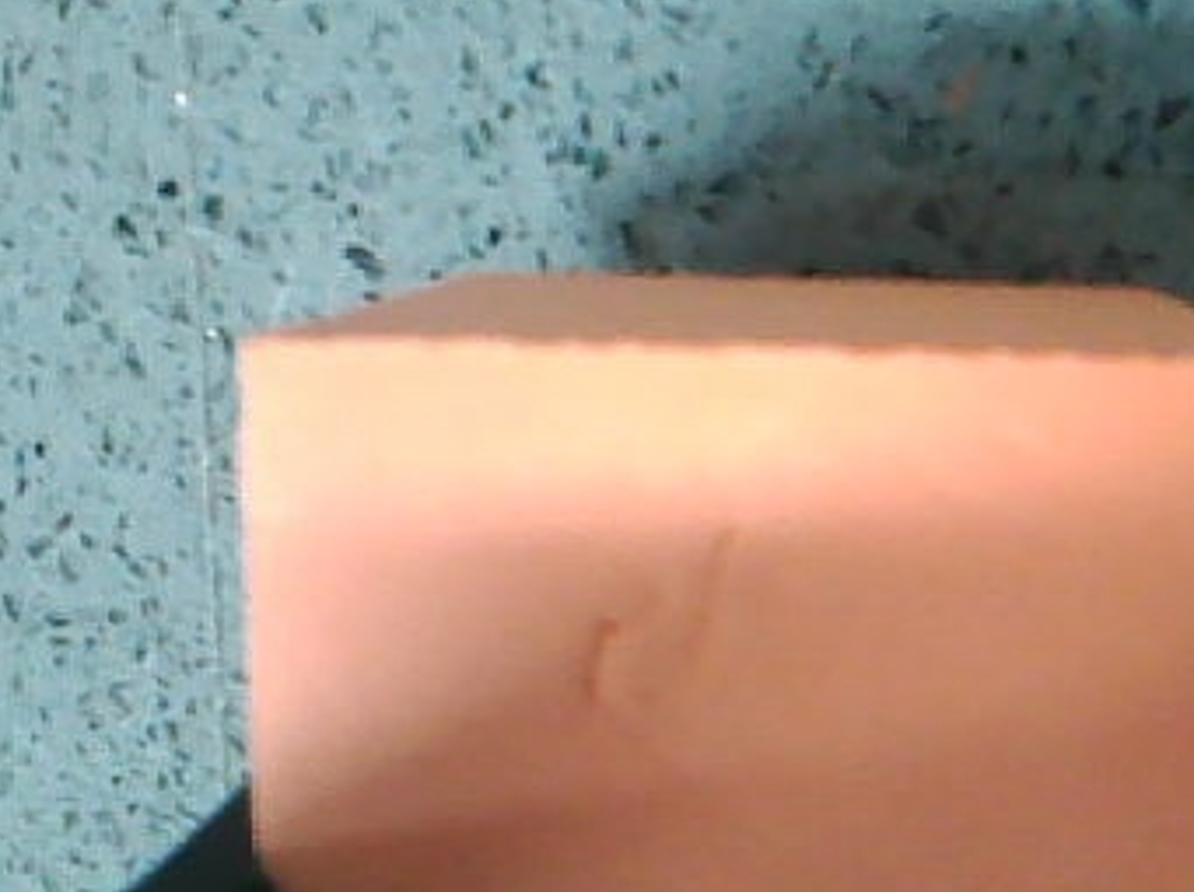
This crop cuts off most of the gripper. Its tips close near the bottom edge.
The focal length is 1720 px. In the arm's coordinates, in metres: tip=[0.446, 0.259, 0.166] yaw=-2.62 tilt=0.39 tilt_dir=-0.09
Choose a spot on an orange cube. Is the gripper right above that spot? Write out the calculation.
Orange cube: pixel (779, 774)
Spot straight below the gripper: (817, 859)
Offset right in the picture ≈ 0.004 m
Offset up in the picture ≈ 0.013 m
Picture right, in the arm's axes = (cos(yaw), sin(yaw)) = (cos(-2.62), sin(-2.62)) = (-0.867, -0.498)
Picture up, in the arm's axes = (-sin(yaw), cos(yaw)) = (0.498, -0.867)
Move = offset right × picture right + offset up × picture up = 0.004 × (-0.867, -0.498) + 0.013 × (0.498, -0.867) = (0.003, -0.013) m
New position = tip + move = (0.446, 0.259) + (0.003, -0.013) = (0.449, 0.246) m
Length of the move = √(0.003² + (-0.013)²) = 0.013 m
Lined up (within 0.02 m)? 0.013 < 0.02, so yes
